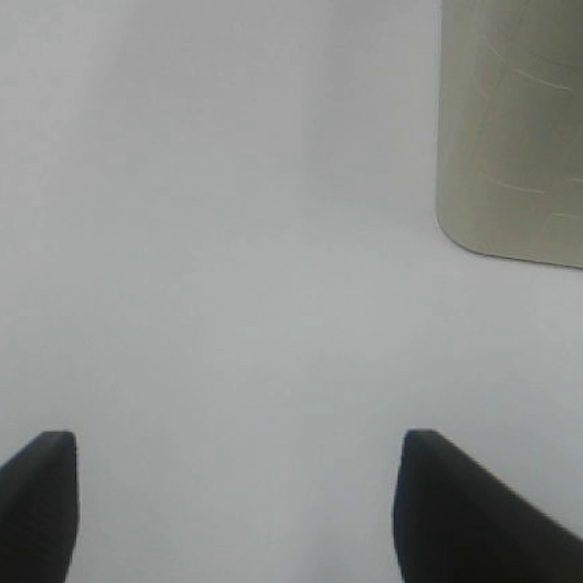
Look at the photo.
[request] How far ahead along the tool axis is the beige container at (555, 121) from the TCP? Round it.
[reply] 9 inches.
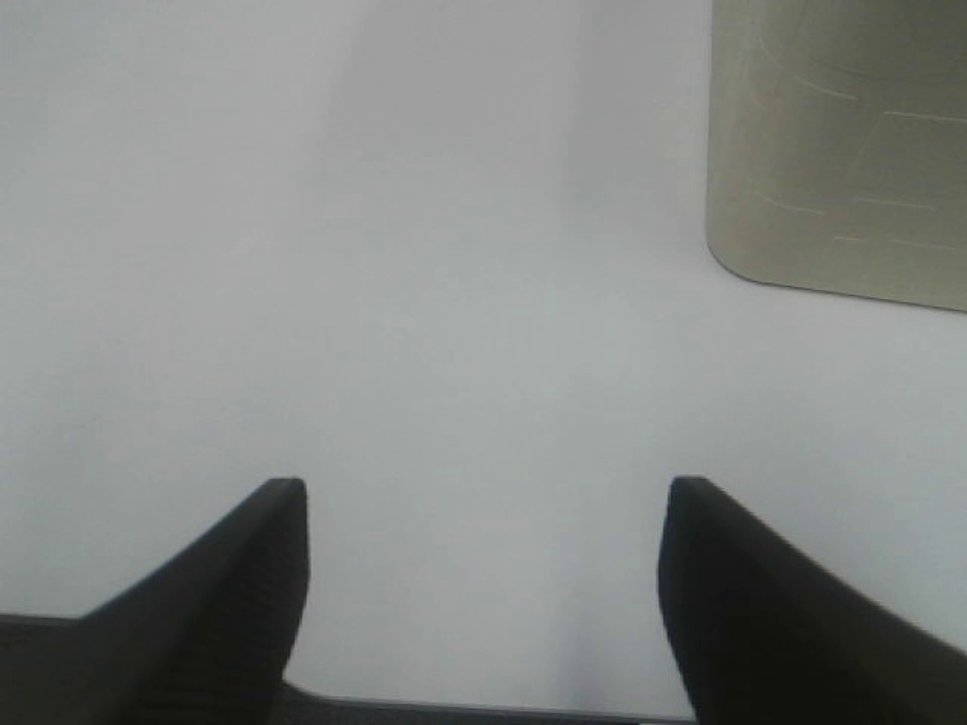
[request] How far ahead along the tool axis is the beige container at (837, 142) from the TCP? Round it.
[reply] 9 inches.
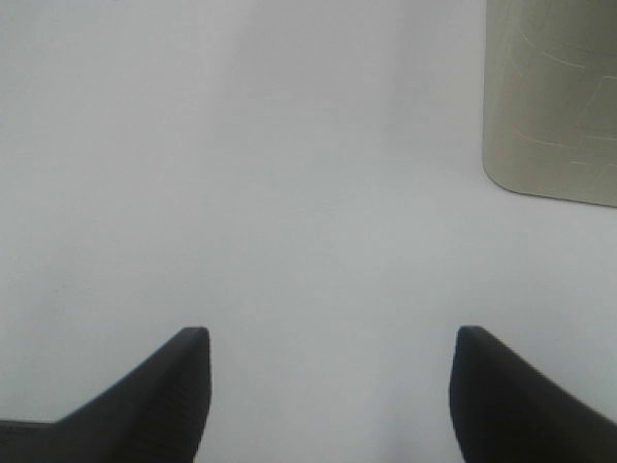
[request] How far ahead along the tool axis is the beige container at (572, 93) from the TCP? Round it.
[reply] 9 inches.
